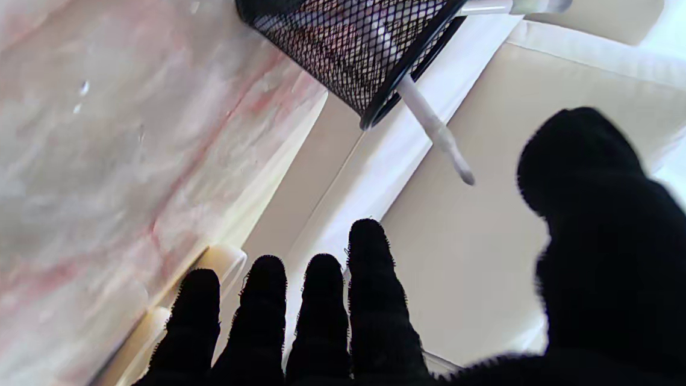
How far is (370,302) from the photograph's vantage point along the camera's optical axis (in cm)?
9.9

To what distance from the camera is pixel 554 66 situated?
0.418 metres

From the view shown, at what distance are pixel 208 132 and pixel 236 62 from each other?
6.1 centimetres

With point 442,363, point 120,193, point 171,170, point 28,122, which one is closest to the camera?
point 28,122

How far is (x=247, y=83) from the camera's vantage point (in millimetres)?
249

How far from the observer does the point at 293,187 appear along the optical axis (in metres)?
0.412

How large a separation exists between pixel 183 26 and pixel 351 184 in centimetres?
24.3

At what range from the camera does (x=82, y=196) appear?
176 millimetres

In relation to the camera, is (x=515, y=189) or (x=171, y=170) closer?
(x=171, y=170)

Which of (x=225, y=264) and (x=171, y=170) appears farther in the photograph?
(x=225, y=264)

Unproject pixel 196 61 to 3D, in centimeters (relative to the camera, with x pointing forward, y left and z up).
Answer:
(18.2, 8.4, 7.5)

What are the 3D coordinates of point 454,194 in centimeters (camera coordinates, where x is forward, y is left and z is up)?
(41.2, -13.4, -0.2)

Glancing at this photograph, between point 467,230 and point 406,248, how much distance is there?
0.075 metres

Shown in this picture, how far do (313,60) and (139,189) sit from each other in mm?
152

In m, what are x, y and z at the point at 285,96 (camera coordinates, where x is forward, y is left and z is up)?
(0.332, 0.059, 0.098)

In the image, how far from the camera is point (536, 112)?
0.415m

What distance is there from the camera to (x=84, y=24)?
11.4 cm

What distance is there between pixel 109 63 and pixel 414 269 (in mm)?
361

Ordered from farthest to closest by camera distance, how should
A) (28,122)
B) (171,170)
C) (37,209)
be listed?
(171,170), (37,209), (28,122)

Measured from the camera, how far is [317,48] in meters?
0.172

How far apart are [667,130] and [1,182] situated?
57.7cm

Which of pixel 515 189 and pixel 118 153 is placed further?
pixel 515 189

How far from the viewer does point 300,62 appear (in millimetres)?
185
